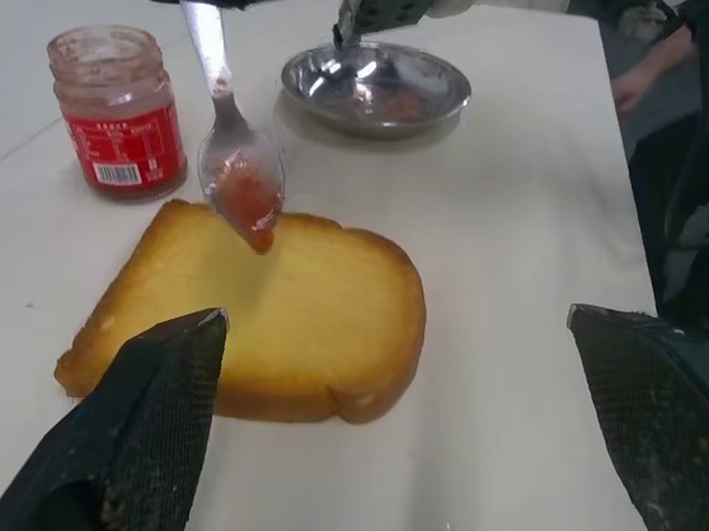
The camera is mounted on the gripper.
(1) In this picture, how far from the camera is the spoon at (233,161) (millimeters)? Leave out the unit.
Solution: 165
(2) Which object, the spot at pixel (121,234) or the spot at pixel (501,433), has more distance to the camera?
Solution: spot at pixel (121,234)
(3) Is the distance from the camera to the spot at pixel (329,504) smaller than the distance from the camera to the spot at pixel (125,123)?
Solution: yep
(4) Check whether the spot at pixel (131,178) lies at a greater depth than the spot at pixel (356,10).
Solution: yep
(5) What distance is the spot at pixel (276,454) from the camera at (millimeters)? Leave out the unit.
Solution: 182
